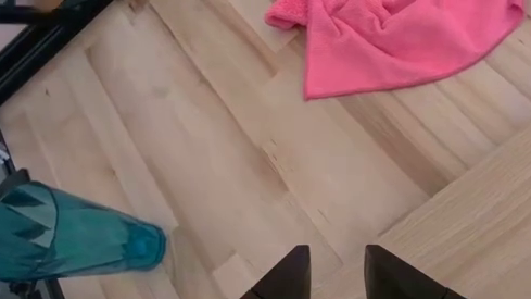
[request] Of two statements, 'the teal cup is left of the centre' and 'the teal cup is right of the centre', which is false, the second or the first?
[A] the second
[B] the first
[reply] [A] the second
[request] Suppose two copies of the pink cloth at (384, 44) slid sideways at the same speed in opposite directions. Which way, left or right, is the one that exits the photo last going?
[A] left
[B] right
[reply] [A] left
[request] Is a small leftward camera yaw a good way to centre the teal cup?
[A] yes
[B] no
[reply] [A] yes
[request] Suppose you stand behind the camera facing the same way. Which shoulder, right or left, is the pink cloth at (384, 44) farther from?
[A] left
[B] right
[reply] [A] left
